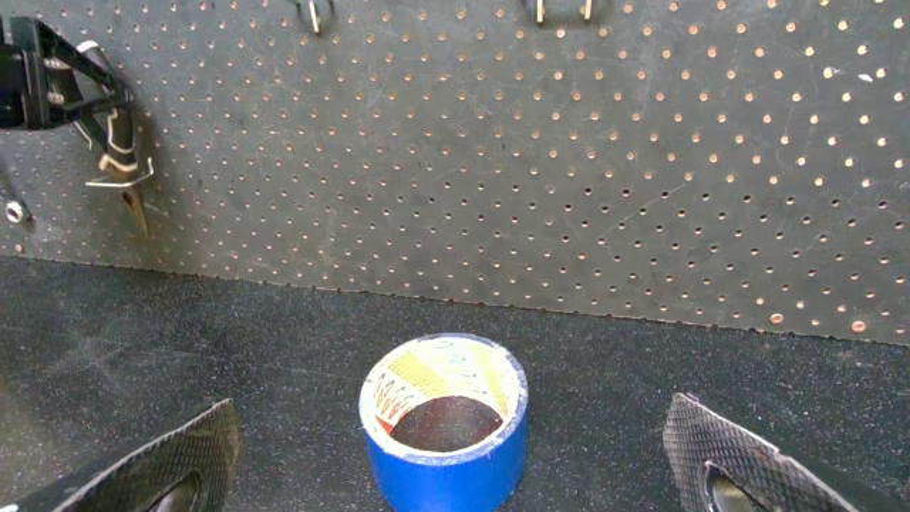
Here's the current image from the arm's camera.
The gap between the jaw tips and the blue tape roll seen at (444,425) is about 20.1cm.
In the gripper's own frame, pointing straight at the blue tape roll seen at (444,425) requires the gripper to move down.
